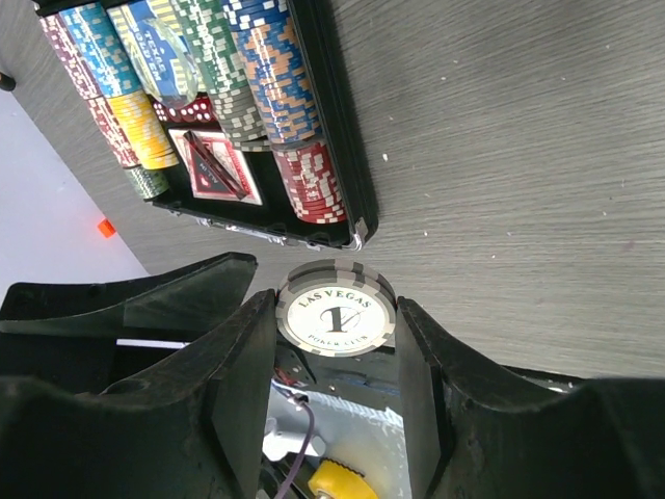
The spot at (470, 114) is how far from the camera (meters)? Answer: 0.245 meters
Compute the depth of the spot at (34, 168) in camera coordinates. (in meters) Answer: 0.713 meters
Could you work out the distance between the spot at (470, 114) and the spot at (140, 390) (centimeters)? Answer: 22.7 centimeters
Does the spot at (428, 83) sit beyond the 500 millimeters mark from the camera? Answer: No
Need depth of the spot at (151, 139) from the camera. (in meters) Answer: 0.397 meters
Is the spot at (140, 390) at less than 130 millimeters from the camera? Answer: Yes
